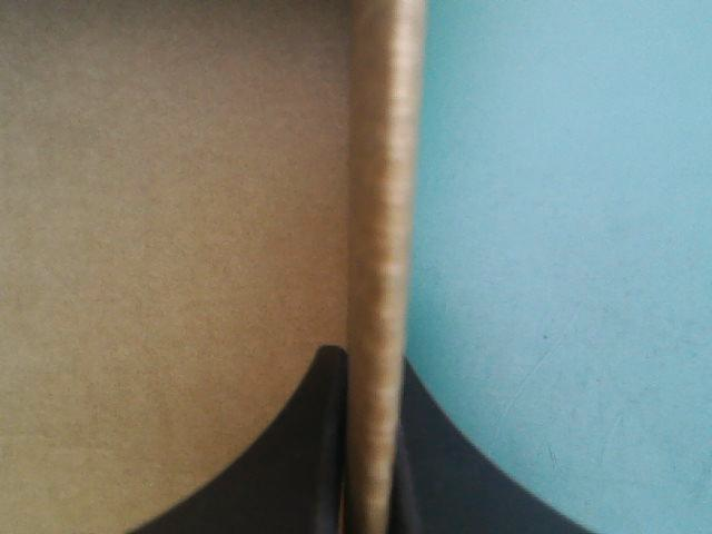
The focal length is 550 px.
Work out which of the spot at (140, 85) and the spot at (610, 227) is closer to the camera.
The spot at (140, 85).
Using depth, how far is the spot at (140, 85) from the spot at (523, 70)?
Approx. 10.0 in.
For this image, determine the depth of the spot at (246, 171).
Approx. 6.5 in.
